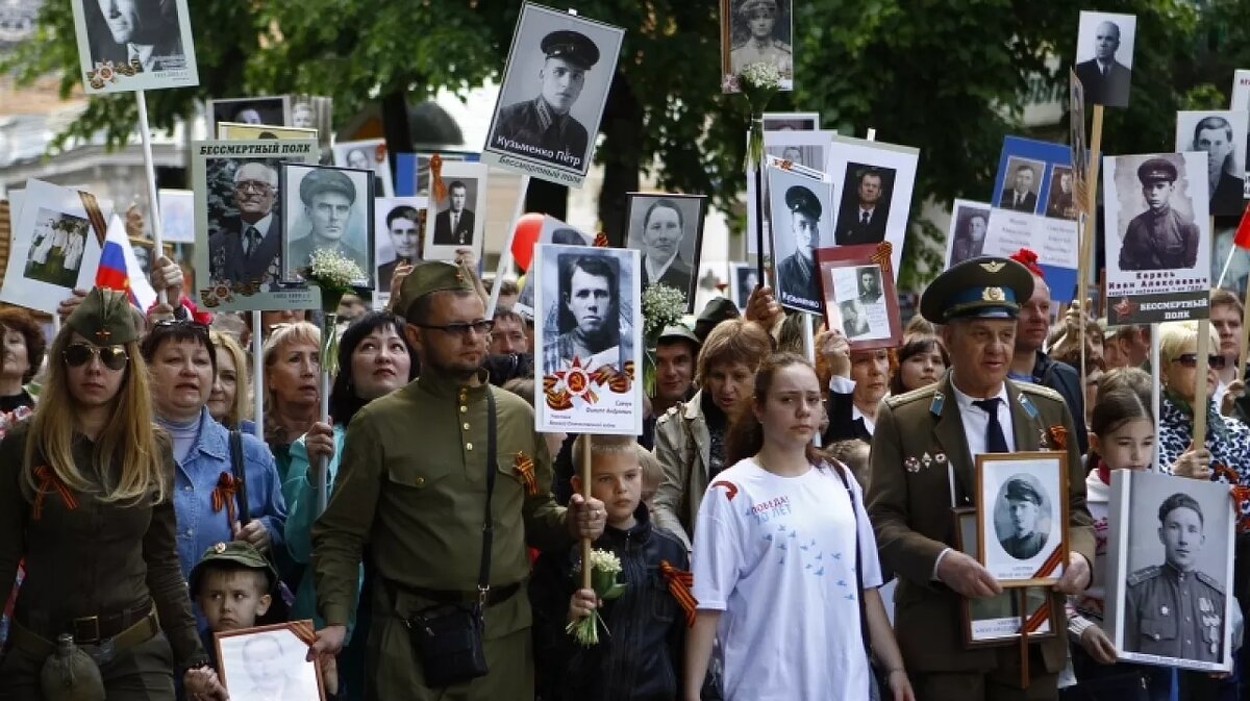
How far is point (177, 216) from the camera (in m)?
14.477
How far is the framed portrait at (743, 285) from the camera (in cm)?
1468.8
